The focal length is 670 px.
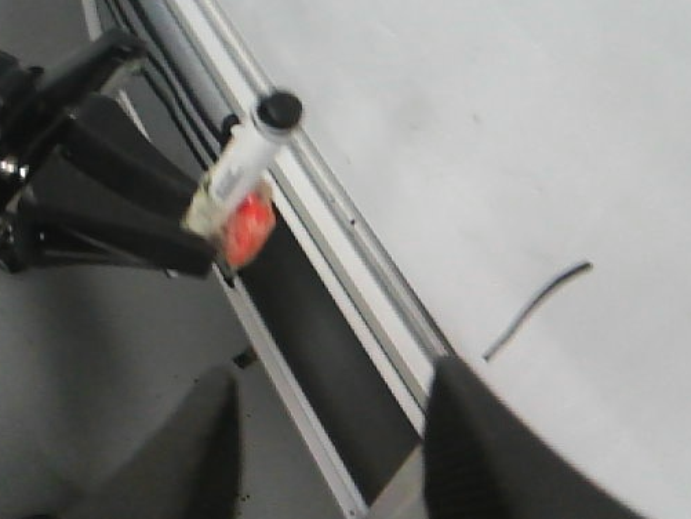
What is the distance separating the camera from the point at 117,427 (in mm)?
1121

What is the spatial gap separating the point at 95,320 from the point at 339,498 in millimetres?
703

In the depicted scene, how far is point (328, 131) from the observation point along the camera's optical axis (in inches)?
14.64

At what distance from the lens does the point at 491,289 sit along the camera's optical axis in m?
0.29

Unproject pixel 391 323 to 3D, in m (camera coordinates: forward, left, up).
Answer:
(0.404, -0.027, -0.038)

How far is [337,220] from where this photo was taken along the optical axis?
0.43 metres

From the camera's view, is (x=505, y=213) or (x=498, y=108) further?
(x=505, y=213)

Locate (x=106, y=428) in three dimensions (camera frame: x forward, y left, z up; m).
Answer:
(1.117, 0.389, -0.274)

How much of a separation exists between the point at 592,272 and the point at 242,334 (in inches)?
41.10

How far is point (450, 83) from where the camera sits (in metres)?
0.26

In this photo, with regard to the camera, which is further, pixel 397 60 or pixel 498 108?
pixel 397 60

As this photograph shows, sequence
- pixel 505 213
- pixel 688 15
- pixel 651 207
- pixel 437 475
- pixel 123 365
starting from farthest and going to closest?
pixel 123 365 → pixel 505 213 → pixel 651 207 → pixel 688 15 → pixel 437 475

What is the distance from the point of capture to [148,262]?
248 mm

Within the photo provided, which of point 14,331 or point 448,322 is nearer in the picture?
point 448,322

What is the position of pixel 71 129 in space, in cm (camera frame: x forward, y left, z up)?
(23.9, 9.8, 4.6)

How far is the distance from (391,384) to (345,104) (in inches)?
7.84

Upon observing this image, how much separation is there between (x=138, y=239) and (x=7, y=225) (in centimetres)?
4.5

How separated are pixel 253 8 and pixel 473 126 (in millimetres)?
207

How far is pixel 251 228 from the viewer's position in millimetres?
230

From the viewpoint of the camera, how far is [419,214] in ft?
1.04

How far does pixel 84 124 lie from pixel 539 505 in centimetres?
21.4

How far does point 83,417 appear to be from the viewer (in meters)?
1.12

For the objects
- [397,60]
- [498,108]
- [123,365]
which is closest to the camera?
[498,108]
